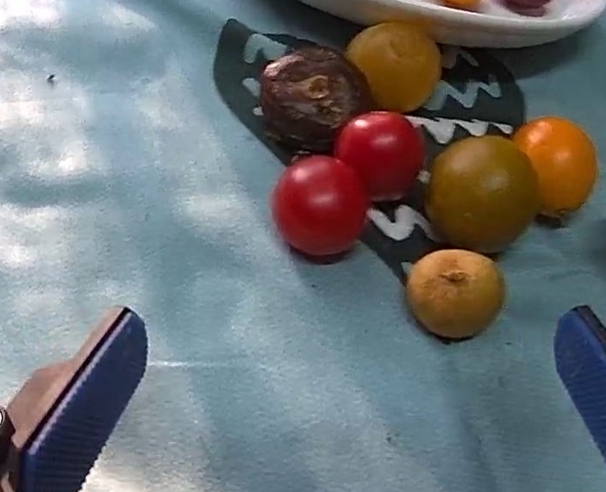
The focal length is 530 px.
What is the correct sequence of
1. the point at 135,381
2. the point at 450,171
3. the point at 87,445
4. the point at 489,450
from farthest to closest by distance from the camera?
1. the point at 450,171
2. the point at 489,450
3. the point at 135,381
4. the point at 87,445

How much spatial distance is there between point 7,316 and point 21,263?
0.063 ft

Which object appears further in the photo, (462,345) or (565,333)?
(462,345)

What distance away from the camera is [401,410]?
0.471ft

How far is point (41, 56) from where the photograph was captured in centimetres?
20.5

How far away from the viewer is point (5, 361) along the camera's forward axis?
0.445ft

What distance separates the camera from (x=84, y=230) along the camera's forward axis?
6.46 inches

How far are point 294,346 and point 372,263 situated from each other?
0.128ft

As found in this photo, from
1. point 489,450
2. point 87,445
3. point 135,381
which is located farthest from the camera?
point 489,450

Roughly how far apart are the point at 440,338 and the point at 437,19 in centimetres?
12.8

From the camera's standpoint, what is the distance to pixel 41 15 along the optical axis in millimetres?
220

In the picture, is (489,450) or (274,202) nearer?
(489,450)

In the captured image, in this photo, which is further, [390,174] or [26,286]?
[390,174]

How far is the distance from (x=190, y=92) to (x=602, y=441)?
18.8cm

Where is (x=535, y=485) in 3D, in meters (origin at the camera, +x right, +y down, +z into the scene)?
(0.064, 0.072, 0.132)

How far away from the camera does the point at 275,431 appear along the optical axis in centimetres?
13.7

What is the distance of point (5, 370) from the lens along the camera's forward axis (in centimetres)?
13.4

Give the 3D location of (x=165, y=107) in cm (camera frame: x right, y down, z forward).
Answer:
(-5.5, -5.3, 20.0)

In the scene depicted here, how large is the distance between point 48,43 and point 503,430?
23.7cm

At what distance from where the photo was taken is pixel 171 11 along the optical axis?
228 millimetres

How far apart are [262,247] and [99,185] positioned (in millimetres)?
61

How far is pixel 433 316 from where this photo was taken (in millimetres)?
146

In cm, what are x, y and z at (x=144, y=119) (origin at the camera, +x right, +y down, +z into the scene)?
(-6.2, -4.7, 19.5)
